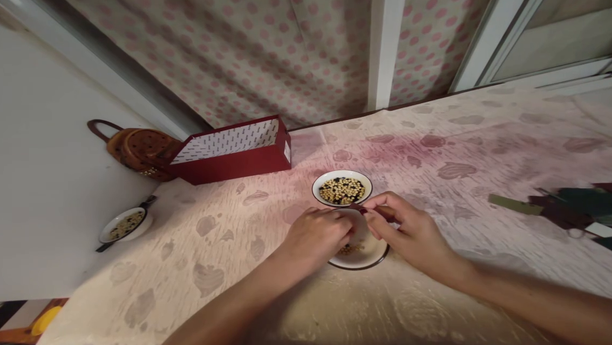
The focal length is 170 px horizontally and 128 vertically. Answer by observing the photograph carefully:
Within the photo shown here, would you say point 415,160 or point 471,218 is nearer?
point 471,218

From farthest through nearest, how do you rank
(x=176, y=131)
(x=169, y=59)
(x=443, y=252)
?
(x=176, y=131), (x=169, y=59), (x=443, y=252)

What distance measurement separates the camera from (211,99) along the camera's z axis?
2.112 ft

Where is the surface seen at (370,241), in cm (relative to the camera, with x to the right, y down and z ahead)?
(10.2, 14.8, 27.4)

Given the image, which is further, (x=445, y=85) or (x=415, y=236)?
(x=445, y=85)

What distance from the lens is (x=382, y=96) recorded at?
577mm

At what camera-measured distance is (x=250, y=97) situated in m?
0.649

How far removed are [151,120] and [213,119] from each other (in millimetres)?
211

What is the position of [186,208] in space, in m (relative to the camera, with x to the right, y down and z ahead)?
(-0.323, 0.129, 0.435)

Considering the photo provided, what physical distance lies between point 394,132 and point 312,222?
0.424 m

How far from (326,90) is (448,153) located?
0.500 m

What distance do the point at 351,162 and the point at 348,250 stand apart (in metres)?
0.262

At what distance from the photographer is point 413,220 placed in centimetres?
19.0

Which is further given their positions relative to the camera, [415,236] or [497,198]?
[497,198]

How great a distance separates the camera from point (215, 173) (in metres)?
0.467

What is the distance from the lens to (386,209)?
22.6 centimetres

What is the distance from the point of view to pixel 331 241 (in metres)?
0.211

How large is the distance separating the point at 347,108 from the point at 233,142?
0.502m

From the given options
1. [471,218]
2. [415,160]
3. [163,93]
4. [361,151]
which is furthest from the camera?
[163,93]

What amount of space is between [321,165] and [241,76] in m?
0.501

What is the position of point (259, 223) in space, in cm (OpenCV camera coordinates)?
(-10.0, 14.4, 35.2)

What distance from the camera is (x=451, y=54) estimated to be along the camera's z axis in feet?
1.876

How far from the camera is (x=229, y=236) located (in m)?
0.345
